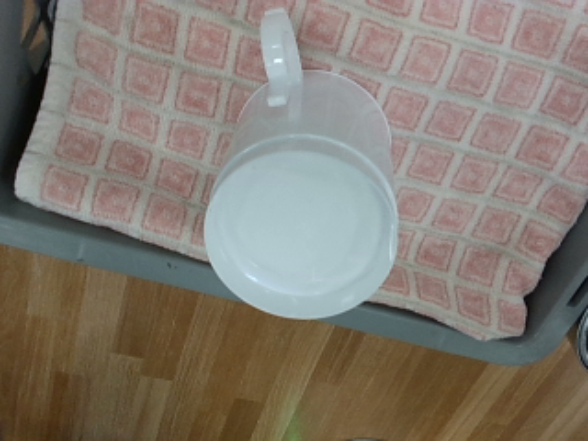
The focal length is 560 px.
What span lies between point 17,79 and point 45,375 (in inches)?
11.87

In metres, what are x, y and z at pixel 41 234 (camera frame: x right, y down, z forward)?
(-0.116, 0.007, 0.250)

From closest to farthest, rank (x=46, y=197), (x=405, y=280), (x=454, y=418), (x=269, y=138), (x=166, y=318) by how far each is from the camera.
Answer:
(x=269, y=138)
(x=46, y=197)
(x=405, y=280)
(x=166, y=318)
(x=454, y=418)

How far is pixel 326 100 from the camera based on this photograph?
0.704 feet

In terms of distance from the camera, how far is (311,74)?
0.237 metres

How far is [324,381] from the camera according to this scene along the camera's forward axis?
473 mm

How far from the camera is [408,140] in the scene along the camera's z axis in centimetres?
25.6

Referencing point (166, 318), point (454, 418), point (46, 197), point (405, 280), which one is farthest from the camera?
point (454, 418)

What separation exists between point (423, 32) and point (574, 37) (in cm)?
6.3

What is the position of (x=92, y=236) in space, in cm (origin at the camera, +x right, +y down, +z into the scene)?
(-9.4, 0.7, 25.3)

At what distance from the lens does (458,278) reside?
28.6 centimetres

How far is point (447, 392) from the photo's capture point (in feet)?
1.583

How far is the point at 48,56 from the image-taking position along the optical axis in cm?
26.3

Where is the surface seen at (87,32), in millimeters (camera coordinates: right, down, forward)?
(-89, -77, 233)

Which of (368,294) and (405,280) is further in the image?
(405,280)

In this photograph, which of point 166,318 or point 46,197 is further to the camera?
point 166,318

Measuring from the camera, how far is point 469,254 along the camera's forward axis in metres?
0.283

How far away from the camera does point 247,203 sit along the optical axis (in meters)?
0.187

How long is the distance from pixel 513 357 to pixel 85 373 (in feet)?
1.107

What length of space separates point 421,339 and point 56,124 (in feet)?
0.661

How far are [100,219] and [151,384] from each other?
0.861 feet

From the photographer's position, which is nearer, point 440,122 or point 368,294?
point 368,294

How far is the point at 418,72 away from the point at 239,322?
0.867ft
